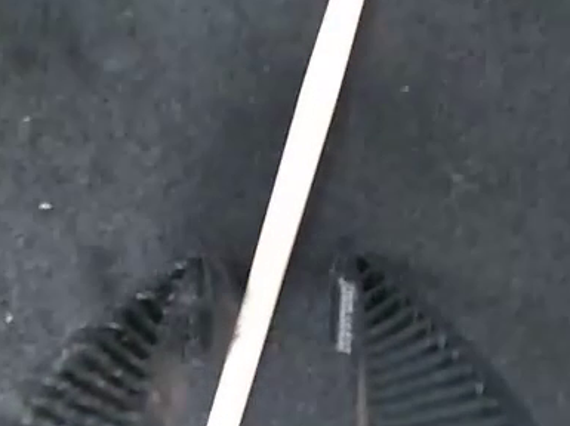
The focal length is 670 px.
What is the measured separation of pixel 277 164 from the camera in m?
0.128

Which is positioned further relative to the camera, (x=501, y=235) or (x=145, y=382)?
(x=501, y=235)

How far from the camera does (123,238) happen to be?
5.23 inches

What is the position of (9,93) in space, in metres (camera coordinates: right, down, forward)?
(-0.051, -0.022, 0.121)

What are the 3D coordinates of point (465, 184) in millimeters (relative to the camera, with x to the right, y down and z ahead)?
(34, -6, 129)

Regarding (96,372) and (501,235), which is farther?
(501,235)

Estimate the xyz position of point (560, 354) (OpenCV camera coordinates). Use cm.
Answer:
(5.7, 2.9, 14.3)

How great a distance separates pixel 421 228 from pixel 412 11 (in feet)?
0.136

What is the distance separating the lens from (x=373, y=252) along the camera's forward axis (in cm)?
13.5

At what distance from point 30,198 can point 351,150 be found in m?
0.063

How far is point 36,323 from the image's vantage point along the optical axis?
14.0 cm

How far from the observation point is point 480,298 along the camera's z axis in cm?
13.8

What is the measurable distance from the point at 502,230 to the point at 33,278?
0.094 meters

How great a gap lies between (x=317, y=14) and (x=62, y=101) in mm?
49

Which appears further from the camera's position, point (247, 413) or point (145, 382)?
point (247, 413)

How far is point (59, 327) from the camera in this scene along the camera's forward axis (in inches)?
5.48

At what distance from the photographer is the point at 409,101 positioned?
0.404 ft

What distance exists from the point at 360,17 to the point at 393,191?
34mm

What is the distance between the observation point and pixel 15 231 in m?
0.132

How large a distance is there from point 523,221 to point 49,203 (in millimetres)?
92

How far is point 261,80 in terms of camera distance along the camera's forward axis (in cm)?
12.1
